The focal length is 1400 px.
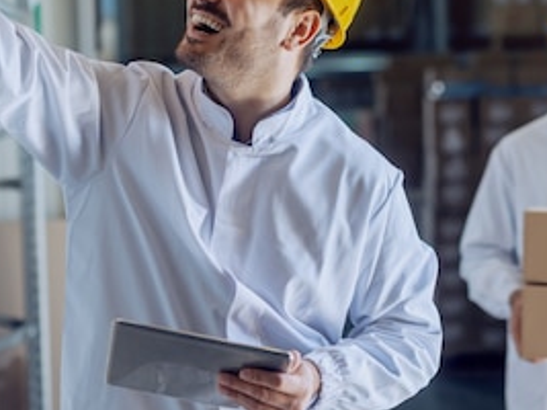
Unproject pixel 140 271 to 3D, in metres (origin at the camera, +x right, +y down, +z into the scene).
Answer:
(-0.27, 0.14, 2.86)

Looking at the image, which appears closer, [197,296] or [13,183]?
[197,296]

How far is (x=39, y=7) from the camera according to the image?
21.8 feet

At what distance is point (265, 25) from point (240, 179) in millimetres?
335

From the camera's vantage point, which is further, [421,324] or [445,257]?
[445,257]

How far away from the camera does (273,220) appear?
2.88 meters

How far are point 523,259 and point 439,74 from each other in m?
6.22

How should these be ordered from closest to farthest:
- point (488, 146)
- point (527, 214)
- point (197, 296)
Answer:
point (197, 296) → point (527, 214) → point (488, 146)

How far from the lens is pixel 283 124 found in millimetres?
2934

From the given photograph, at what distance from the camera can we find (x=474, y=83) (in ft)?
34.5

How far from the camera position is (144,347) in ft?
8.32

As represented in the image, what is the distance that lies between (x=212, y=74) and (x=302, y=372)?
66 cm

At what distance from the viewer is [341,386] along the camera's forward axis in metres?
2.76

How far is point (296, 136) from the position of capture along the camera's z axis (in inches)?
117

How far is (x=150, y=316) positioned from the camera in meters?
2.86

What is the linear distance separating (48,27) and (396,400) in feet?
14.5

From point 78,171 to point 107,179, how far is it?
0.21 ft

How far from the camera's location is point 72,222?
3003 mm

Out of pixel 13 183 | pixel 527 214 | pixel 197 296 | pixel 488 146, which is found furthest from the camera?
pixel 488 146

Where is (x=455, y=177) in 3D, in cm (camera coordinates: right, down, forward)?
(137, -21, 1052)

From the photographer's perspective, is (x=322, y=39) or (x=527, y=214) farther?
(x=527, y=214)

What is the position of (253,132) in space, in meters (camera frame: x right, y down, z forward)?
(-0.04, -0.15, 2.95)

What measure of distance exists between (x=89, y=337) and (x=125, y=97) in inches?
19.8
